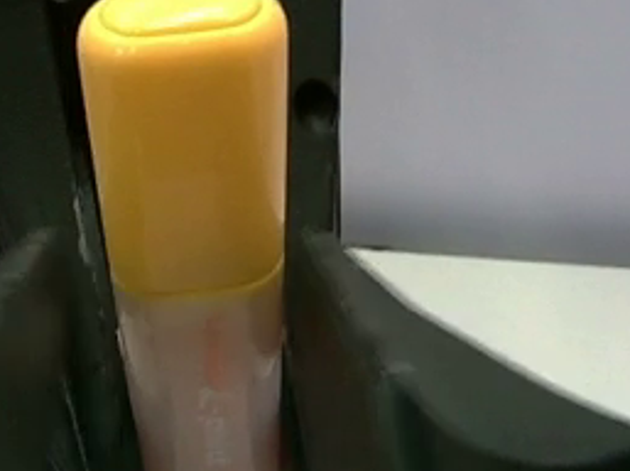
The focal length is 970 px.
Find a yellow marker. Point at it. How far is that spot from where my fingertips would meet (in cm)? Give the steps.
Where the fingertips would meet: at (175, 247), depth ≈ 14.9 cm
Yellow marker: at (180, 55), depth ≈ 10.6 cm
Ahead = object depth - fingertip depth = 10.6 - 14.9 = -4.3 cm
Right of the fingertips ≈ 0.0 cm
Down from the fingertips ≈ -2.7 cm
Distance = √(ahead² + right² + down²) = √((-4.3)² + 0.0² + (-2.7)²) = 5.1 cm
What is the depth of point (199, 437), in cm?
13.8
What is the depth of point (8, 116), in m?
0.16
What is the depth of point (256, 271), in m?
0.12
